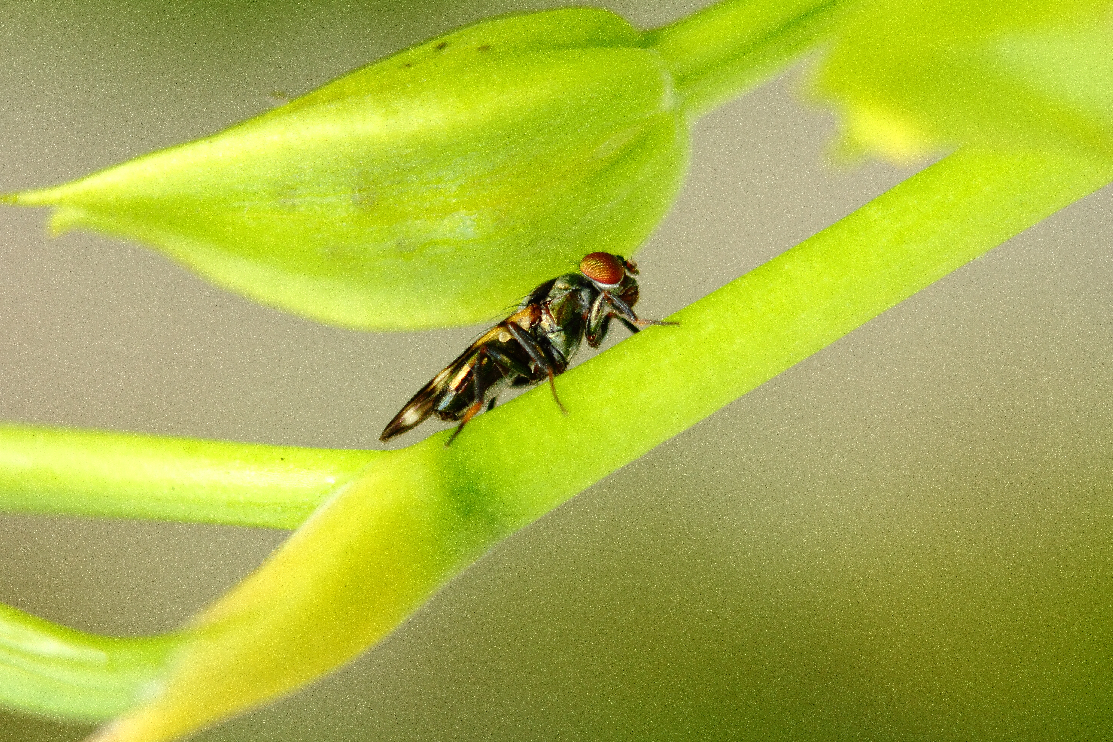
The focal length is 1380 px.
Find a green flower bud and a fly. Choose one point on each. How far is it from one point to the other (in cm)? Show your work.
Green flower bud: pixel (418, 176), depth ≈ 2.8 cm
Fly: pixel (530, 344), depth ≈ 3.8 cm
Difference in the image plane ≈ 0.4 cm
Depth difference = 3.8 − 2.8 = 1.0 cm
Total distance = √(difference in the image plane² + depth difference²) = √(0.4² + 1.0²) = 1.1 cm
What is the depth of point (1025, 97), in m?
0.02
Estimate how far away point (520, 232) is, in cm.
2.9
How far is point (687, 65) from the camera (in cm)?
2.9
